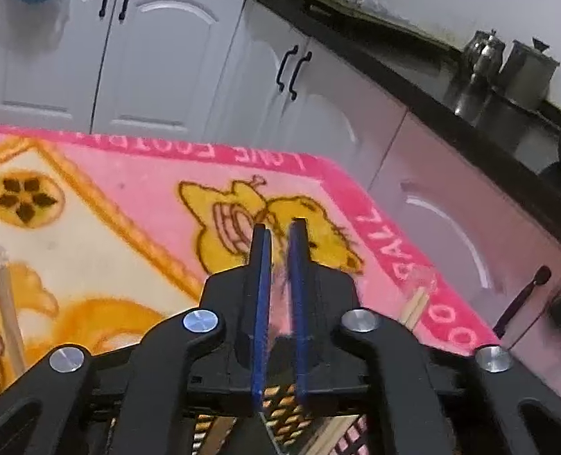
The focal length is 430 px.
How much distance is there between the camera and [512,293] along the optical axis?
0.513 m

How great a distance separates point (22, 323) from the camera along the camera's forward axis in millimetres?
288

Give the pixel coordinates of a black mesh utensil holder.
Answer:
(317, 453)

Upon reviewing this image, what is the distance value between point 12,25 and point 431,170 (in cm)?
119.6

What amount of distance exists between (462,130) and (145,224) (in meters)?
0.439

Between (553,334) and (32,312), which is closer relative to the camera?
(32,312)

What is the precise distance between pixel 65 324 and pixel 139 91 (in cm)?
116.4

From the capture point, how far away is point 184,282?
15.54 inches

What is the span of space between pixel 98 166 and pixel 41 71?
3.028 ft

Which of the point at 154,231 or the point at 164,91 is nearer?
the point at 154,231

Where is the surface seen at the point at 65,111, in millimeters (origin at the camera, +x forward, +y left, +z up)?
(1252, 716, 359)

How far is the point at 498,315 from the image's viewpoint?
1.732 ft

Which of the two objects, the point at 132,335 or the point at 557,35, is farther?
the point at 557,35

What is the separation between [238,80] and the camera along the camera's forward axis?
4.135 ft

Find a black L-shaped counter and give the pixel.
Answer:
[414,57]

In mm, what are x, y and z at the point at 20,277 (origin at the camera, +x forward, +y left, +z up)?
(319, 221, -54)

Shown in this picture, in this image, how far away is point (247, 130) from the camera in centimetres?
120.8

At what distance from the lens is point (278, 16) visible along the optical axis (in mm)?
1050

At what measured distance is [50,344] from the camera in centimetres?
28.6
